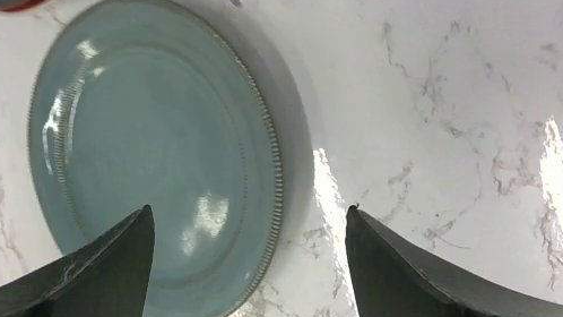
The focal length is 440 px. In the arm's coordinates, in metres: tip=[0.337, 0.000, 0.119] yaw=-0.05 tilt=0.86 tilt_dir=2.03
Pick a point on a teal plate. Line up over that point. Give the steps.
Teal plate: pixel (149, 114)
Spot straight below the gripper: (347, 171)
Offset right in the image ≈ -0.132 m
Offset up in the image ≈ 0.029 m
Image right, in the arm's axes = (cos(yaw), sin(yaw)) = (cos(-0.05), sin(-0.05)) = (0.999, -0.050)
Image up, in the arm's axes = (-sin(yaw), cos(yaw)) = (0.050, 0.999)
Move = offset right · image right + offset up · image up = -0.132 · (0.999, -0.050) + 0.029 · (0.050, 0.999) = (-0.130, 0.036) m
New position = tip + move = (0.337, 0.000) + (-0.130, 0.036) = (0.207, 0.036) m
Length of the move = √((-0.130)² + 0.036²) = 0.135 m
Lined up already (within 0.02 m)? 0.135 ≥ 0.02, so no
